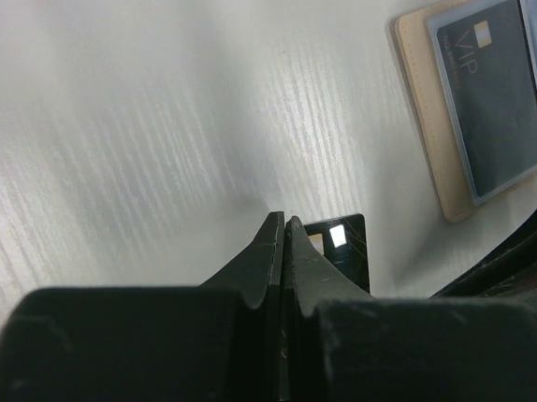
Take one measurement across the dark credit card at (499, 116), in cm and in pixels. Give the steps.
Actual span ~ 8.6 cm
Endpoints: (477, 13), (513, 178)
Apparent span = sqrt((513 - 477)**2 + (178 - 13)**2) = 169 px
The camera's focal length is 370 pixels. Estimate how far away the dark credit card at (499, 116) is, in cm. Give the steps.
Distance from the camera = focal length * actual span / apparent span = 370 * 8.6 / 169 = 18.8 cm
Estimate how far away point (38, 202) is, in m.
0.13
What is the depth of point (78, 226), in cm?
13.8
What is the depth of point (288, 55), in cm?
15.3
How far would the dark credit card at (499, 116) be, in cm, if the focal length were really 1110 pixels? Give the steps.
Distance from the camera = focal length * actual span / apparent span = 1110 * 8.6 / 169 = 56.5 cm
